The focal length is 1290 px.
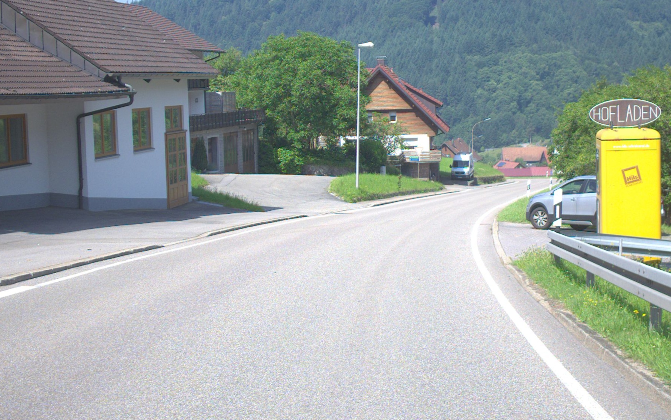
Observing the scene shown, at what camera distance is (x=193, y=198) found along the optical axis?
5011cm

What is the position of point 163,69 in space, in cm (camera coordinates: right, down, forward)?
(-577, -466, 4308)

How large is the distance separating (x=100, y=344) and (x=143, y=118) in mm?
32876

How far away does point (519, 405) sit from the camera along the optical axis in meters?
8.87

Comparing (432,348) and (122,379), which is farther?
(432,348)

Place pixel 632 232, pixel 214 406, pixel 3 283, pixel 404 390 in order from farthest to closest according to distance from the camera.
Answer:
1. pixel 632 232
2. pixel 3 283
3. pixel 404 390
4. pixel 214 406

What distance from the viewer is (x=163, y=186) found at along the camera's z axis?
46.5 metres

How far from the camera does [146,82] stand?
4469cm

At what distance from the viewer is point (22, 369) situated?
10329mm

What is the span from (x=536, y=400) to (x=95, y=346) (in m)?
4.49

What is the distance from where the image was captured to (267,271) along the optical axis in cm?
2108

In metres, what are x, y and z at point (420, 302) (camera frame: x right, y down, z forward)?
(1.08, 1.15, 16.18)

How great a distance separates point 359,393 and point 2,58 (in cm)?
2630

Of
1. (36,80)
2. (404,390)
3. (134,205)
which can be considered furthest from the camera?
(134,205)

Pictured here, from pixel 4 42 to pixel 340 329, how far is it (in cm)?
2515

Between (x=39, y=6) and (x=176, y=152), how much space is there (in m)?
9.71

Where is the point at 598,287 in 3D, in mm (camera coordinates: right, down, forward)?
(3130, 915, 15307)

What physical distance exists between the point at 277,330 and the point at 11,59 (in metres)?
23.1

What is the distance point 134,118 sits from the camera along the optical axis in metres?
43.2

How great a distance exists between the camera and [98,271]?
20.5 meters

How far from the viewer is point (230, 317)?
46.3ft

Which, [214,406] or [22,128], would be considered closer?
[214,406]

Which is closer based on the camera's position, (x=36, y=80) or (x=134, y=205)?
(x=36, y=80)
